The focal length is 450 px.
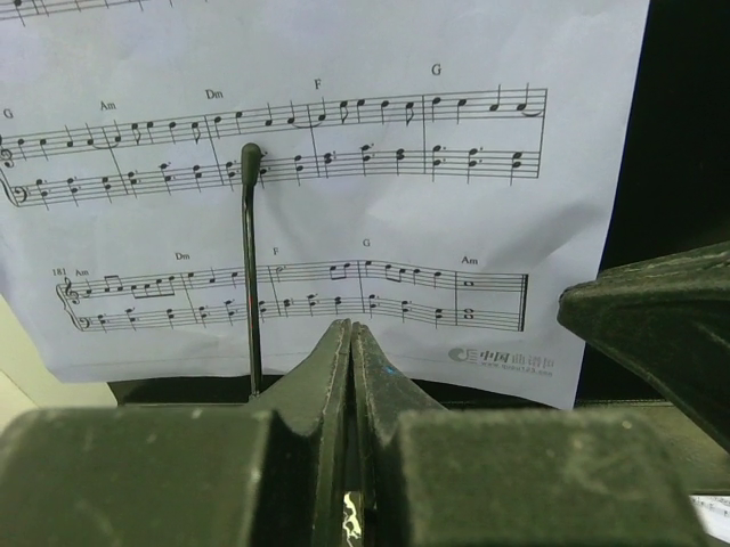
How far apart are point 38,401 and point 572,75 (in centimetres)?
87.6

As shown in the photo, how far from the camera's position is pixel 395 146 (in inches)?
4.99

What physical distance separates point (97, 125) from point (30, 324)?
9.1cm

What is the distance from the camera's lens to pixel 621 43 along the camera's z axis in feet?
0.36

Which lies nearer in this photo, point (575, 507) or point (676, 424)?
point (575, 507)

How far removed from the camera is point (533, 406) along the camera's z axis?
16.4 cm

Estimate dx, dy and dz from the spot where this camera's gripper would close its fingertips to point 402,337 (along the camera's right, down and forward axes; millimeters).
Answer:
(18, 4, 11)

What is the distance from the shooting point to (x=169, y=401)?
0.20 m

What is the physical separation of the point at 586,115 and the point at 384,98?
5.3 centimetres

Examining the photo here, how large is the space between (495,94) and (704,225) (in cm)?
8.3

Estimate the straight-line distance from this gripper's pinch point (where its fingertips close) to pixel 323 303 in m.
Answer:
0.02

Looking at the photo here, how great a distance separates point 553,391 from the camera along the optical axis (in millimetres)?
158

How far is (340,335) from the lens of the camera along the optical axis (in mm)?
128

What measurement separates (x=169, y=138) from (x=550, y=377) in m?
0.15

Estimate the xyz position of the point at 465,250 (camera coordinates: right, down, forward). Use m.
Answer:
(0.033, -0.008, 0.136)

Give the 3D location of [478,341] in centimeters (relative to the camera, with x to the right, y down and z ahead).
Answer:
(4.2, 2.2, 15.4)

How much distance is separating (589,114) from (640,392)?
11.4 cm

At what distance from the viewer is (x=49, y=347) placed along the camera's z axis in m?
0.18

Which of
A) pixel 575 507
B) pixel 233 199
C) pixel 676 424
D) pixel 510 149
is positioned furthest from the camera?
pixel 676 424

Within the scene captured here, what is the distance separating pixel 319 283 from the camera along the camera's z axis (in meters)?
0.16

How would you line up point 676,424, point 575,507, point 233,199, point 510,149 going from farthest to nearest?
point 676,424, point 233,199, point 510,149, point 575,507

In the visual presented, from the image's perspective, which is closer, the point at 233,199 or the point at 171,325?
the point at 233,199

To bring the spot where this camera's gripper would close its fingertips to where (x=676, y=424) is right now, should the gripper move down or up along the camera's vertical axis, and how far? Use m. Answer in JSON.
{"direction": "down", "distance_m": 0.036}

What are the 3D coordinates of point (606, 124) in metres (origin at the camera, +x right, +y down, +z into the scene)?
(0.065, -0.040, 0.115)

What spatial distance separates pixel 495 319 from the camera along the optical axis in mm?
148

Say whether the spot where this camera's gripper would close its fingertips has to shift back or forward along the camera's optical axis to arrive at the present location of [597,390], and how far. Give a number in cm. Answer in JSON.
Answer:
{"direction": "forward", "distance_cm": 2.1}

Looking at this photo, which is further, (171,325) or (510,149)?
(171,325)
